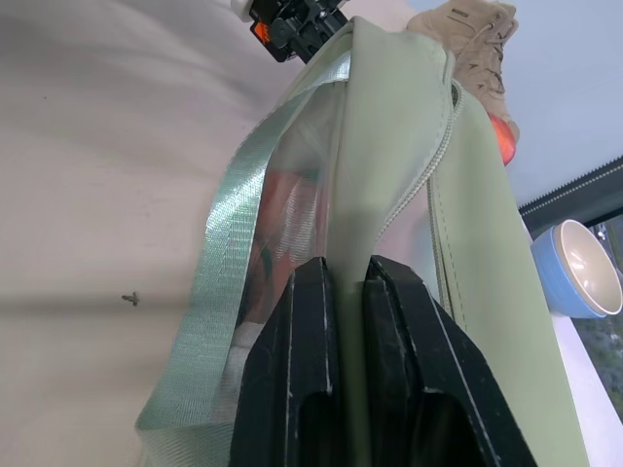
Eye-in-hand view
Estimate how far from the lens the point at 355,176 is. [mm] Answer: 98 mm
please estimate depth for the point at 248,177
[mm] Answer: 137 mm
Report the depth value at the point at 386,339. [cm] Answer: 6.5 cm
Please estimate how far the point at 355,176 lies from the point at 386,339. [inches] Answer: 1.8 in
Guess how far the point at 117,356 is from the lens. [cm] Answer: 18.2 cm
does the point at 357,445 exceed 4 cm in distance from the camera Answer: yes
